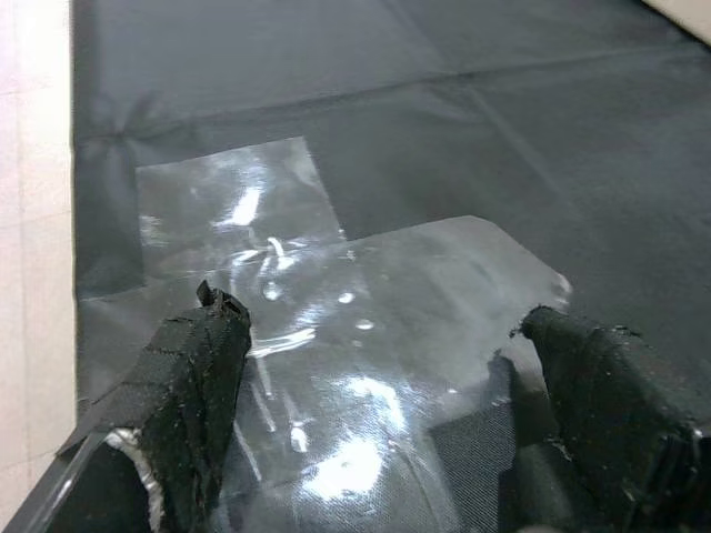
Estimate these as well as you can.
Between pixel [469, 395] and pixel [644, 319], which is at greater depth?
Pixel [644, 319] sits farther back.
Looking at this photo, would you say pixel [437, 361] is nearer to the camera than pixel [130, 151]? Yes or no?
Yes.
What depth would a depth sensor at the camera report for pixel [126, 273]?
About 14.0 centimetres from the camera.
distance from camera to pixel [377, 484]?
It's 9.7 centimetres away.
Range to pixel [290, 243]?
The camera is 14.9 centimetres from pixel [290, 243].
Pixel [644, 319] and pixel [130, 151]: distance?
The distance is about 19.1 centimetres.
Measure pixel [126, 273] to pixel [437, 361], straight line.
I get 9.7 centimetres.
